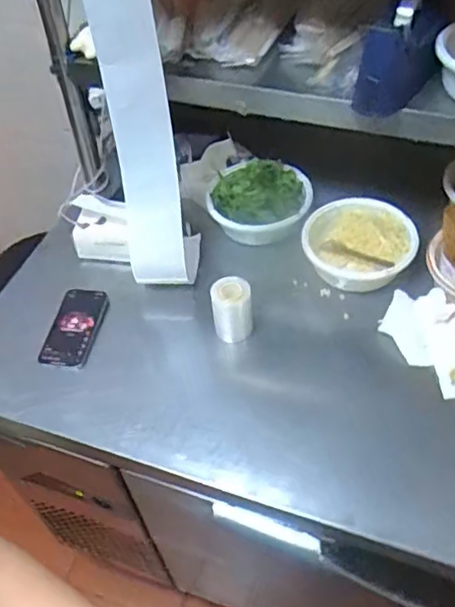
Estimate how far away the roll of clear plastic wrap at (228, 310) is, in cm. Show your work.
Edges: (229, 276), (234, 344)
True size ≈ 9.7 cm
Size in the image = √((234 − 229)² + (344 − 276)²) = 68 px
Focal length ≈ 610 px
Depth = focal length × true size / size in the image = 610 × 9.7 / 68 = 87.0 cm
